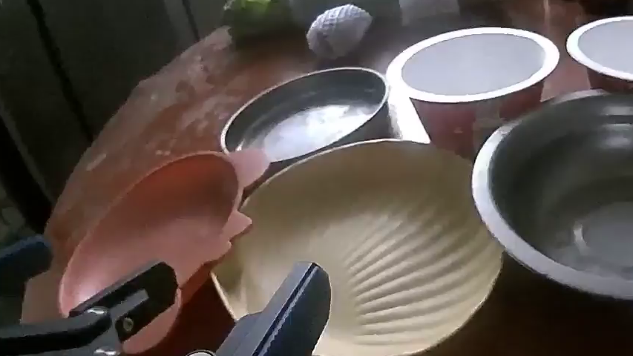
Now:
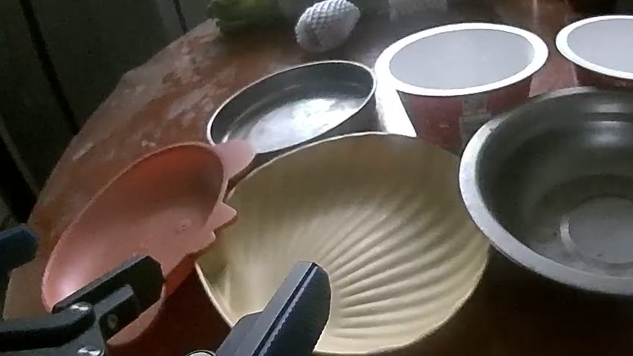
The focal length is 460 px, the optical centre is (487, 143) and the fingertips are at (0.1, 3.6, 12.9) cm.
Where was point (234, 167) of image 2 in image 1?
[248, 176]
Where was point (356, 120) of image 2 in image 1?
[370, 127]
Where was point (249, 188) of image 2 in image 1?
[264, 197]
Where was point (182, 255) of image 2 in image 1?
[198, 264]
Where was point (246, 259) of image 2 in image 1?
[262, 267]
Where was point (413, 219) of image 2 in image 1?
[427, 226]
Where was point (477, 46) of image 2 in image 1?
[489, 51]
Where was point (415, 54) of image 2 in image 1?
[427, 60]
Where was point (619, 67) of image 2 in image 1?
[630, 70]
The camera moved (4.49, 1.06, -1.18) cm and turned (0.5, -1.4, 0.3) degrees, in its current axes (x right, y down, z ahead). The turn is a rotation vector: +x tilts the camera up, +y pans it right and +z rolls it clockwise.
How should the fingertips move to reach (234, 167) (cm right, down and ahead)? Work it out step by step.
Match in image 1: (248, 176)
Lens distortion: too large to triangulate
Depth ≈ 24.2 cm
Right of the camera ≈ -15.0 cm
Down from the camera ≈ 1.4 cm
From the fingertips = (right, down, depth) - fingertips = (-15.0, 1.4, 24.2) - (0.1, 3.6, 12.9) = (-15.1, -2.2, 11.3) cm
If I closed now, would that point be between the fingertips? no
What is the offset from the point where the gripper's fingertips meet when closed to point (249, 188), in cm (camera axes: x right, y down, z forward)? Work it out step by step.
Match in image 1: (264, 197)
Lens distortion: too large to triangulate
Depth ≈ 23.6 cm
Right of the camera ≈ -13.5 cm
Down from the camera ≈ 2.6 cm
From the fingertips = (right, down, depth) - fingertips = (-13.5, 2.6, 23.6) - (0.1, 3.6, 12.9) = (-13.6, -1.0, 10.7) cm
If I closed now, would that point be between the fingertips? no
